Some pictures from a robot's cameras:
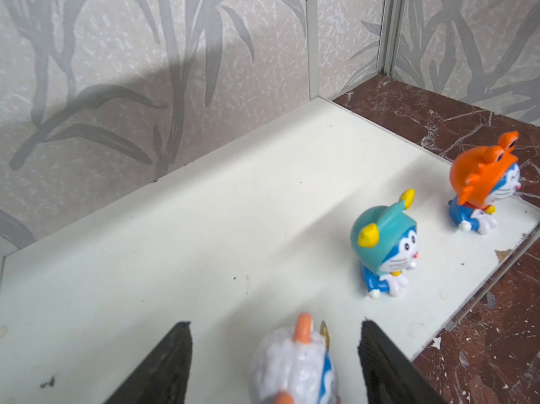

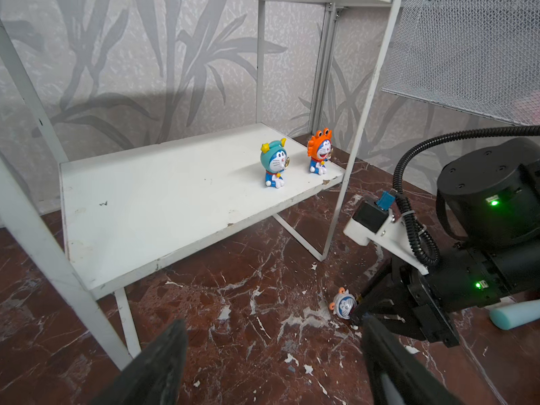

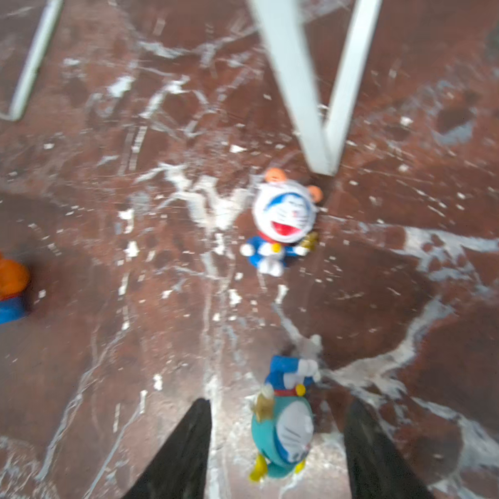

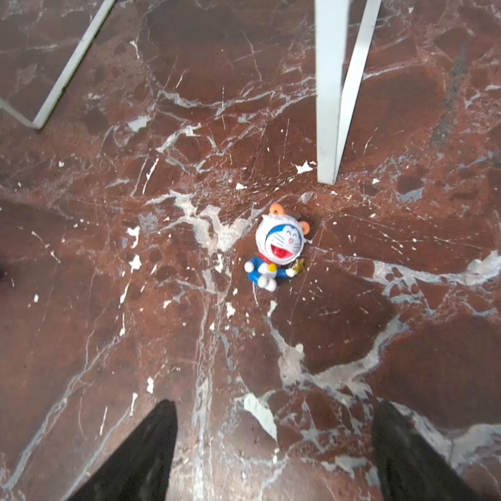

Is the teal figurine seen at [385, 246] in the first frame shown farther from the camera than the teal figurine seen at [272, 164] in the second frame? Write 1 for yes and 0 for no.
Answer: 0
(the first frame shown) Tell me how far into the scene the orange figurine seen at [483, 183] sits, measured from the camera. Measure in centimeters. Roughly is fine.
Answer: 12cm
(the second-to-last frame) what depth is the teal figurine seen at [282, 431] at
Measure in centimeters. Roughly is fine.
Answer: 12cm
